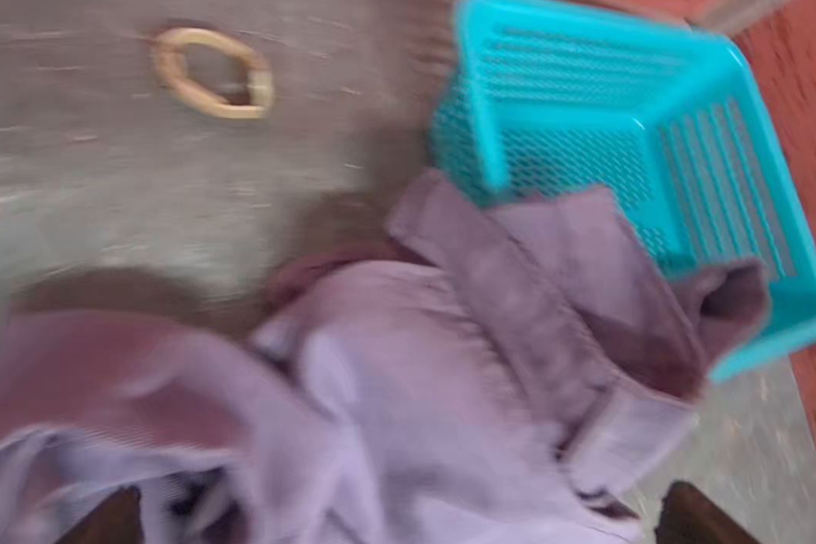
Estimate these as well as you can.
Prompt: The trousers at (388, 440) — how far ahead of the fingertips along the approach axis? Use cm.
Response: Approximately 12.4 centimeters.

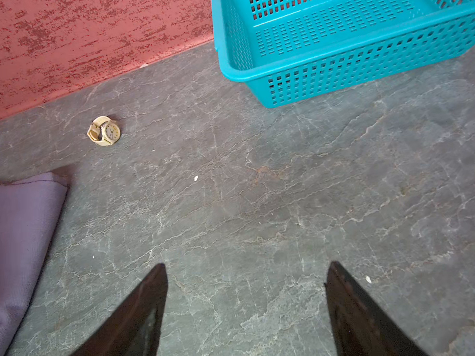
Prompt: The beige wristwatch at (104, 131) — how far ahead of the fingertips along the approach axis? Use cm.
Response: Approximately 29.4 centimeters.

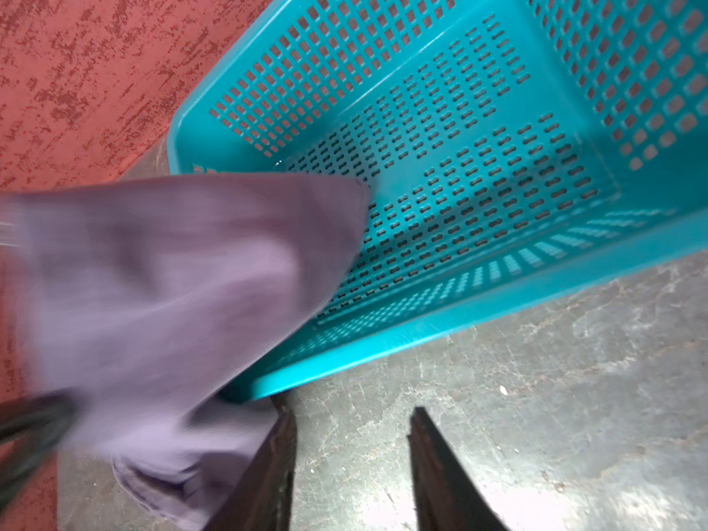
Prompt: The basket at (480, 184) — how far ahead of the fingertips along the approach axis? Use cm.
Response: Approximately 18.2 centimeters.

